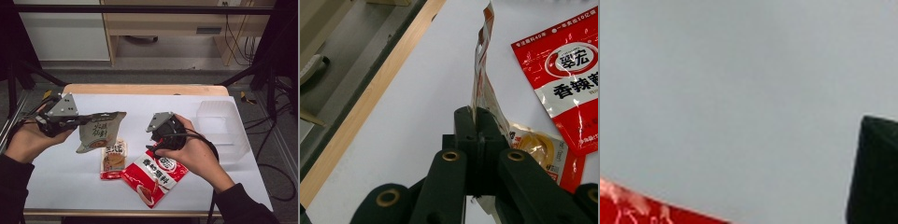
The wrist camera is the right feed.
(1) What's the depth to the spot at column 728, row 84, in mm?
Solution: ~315 mm
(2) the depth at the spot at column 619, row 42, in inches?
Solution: ~11.2 in
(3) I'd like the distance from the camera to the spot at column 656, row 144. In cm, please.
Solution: ~27.5 cm
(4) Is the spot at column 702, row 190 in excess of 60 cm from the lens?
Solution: no
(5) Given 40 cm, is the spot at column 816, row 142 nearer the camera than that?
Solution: yes
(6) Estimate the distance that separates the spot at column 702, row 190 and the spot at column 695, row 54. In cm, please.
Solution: ~8.5 cm
